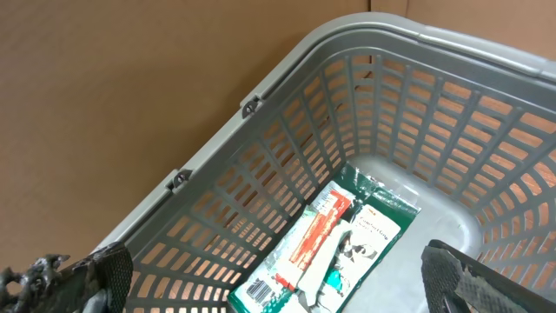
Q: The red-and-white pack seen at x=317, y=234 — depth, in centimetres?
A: 40.6
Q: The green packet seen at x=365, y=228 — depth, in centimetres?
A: 42.5
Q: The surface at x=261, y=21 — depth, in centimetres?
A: 33.3
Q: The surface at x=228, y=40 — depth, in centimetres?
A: 31.6
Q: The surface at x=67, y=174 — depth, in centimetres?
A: 27.1
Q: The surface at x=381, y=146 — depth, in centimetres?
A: 43.6
